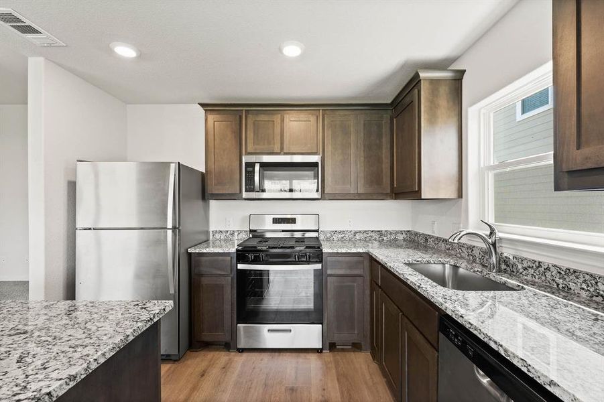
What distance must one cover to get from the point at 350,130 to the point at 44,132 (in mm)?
2679

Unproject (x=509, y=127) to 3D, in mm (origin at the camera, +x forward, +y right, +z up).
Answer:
(1922, 1397, 495)

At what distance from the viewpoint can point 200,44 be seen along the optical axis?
6.64ft

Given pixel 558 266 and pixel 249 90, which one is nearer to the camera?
pixel 558 266

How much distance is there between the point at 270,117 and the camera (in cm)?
302

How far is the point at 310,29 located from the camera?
1842 millimetres

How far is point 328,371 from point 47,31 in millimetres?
3205

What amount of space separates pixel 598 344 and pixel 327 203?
2.59 meters

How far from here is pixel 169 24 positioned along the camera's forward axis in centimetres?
180

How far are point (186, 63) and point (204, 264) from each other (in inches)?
68.5

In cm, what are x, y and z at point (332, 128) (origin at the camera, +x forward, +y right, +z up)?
(303, 32, 77)

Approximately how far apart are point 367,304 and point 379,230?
3.27 feet

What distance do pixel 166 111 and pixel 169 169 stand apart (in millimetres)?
1294

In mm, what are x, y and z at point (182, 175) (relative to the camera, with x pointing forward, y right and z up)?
(2525, -1057, 229)

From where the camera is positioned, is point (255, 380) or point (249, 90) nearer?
point (255, 380)

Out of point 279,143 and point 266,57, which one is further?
point 279,143

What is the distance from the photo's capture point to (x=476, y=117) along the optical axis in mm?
2133

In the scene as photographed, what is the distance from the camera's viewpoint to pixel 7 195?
3.42 meters

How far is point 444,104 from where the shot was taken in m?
2.24

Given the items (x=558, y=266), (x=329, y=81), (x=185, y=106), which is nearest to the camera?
(x=558, y=266)

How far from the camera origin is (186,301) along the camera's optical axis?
2.57m

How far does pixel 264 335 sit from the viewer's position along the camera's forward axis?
8.59ft

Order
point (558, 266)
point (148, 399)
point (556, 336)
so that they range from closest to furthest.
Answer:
1. point (556, 336)
2. point (148, 399)
3. point (558, 266)
